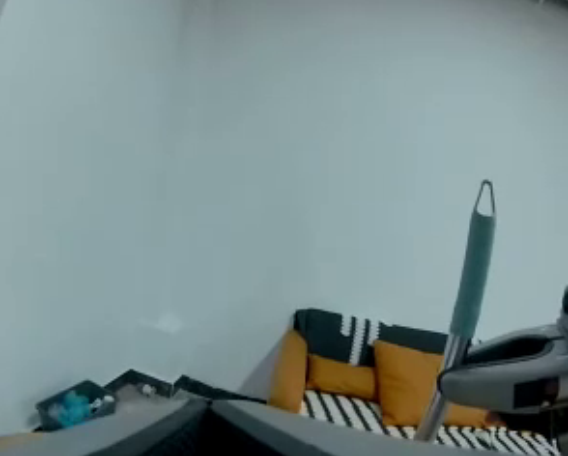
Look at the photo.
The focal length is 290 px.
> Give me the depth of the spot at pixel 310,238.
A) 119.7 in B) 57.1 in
B
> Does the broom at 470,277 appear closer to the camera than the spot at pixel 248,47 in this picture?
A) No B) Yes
B
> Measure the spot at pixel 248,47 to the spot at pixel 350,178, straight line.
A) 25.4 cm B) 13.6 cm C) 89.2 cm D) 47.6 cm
C
